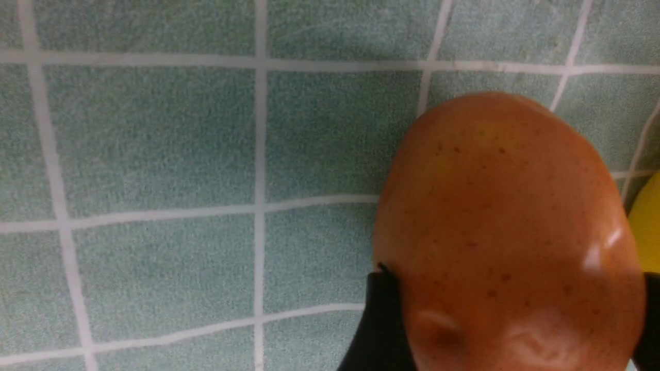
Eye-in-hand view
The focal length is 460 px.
lens-to-brown potato at (505, 216) distance ... 10.4 cm
lens-to-surface at (321, 123) distance ... 12.2 cm
lens-to-surface at (423, 323) distance ... 10.5 cm
lens-to-surface at (30, 178) distance ... 10.5 cm
